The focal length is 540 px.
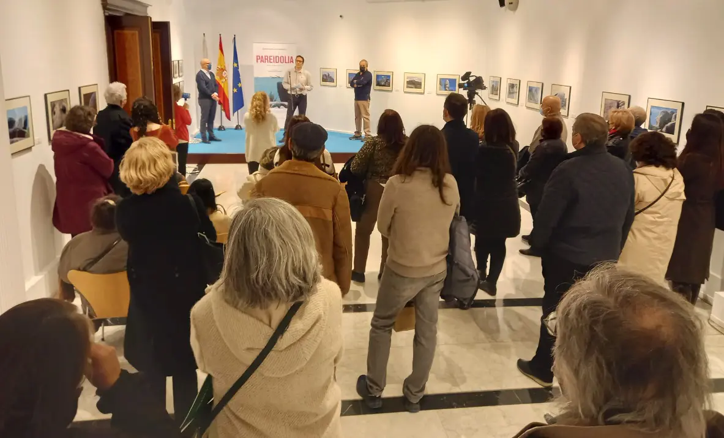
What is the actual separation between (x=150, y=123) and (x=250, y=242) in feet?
16.3

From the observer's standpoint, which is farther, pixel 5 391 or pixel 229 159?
pixel 229 159

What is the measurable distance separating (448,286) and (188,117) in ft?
21.9

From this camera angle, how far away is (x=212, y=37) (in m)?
14.6

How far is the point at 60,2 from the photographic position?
5.47m

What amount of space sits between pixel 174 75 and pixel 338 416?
36.7ft

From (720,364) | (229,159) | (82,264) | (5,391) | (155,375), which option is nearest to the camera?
(5,391)

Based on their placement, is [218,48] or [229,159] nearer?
[229,159]

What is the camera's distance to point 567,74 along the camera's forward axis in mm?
8664

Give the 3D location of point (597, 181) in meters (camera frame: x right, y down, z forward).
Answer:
(1.36, -0.22, 3.15)

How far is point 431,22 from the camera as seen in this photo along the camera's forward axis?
42.5 ft

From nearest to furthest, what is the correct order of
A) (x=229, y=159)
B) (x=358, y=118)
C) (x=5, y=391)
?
1. (x=5, y=391)
2. (x=229, y=159)
3. (x=358, y=118)

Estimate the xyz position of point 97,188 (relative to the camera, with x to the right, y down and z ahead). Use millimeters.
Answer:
(-2400, -278, 4938)

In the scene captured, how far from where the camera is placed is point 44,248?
197 inches

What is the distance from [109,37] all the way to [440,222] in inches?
235

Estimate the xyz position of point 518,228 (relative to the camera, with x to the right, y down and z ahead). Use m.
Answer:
(1.40, 0.08, 4.85)

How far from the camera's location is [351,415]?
3.39 metres

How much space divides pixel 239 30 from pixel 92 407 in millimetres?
13081

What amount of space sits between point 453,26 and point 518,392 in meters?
10.6

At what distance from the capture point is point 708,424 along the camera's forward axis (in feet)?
3.98

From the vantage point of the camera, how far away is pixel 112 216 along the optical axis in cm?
355

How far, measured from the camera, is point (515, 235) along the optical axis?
191 inches

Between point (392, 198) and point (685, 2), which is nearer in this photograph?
point (392, 198)
